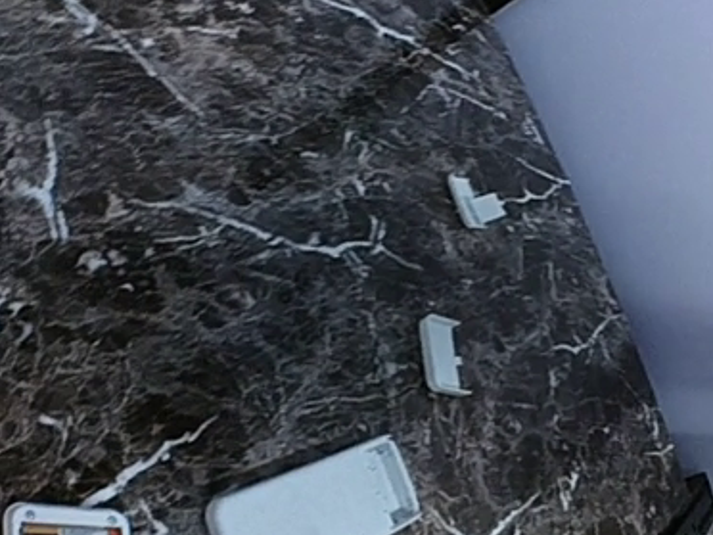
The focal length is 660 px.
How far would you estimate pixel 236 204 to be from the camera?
38.9cm

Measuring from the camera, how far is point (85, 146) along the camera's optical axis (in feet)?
1.082

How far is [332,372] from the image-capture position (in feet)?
1.273

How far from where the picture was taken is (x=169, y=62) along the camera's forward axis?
0.396 m

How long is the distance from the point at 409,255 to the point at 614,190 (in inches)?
17.46

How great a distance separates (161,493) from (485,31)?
0.697m

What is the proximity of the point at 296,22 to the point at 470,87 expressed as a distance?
24.6cm

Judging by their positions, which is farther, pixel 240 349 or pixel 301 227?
pixel 301 227

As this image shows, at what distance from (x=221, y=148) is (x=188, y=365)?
0.470 ft

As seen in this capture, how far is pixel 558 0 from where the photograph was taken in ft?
2.799

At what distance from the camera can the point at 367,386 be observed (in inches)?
15.80

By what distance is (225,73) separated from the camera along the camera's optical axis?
0.427 meters

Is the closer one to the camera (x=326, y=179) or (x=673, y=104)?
(x=326, y=179)

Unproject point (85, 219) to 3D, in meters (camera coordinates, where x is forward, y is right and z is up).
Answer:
(0.314, -0.137, 0.025)

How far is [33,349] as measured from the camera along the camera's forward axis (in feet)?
0.884

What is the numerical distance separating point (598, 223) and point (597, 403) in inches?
12.07

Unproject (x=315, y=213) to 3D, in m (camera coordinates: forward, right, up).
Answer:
(0.433, -0.027, 0.035)

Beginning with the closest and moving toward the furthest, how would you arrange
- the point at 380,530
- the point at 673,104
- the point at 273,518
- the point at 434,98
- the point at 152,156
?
the point at 273,518 < the point at 380,530 < the point at 152,156 < the point at 434,98 < the point at 673,104

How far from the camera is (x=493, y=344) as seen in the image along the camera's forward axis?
51.5 centimetres

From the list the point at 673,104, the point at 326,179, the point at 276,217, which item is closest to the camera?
the point at 276,217

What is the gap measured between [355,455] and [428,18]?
1.674ft

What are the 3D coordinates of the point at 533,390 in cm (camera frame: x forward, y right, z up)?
(52.6, 14.6, -10.2)

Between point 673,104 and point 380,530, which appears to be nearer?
point 380,530
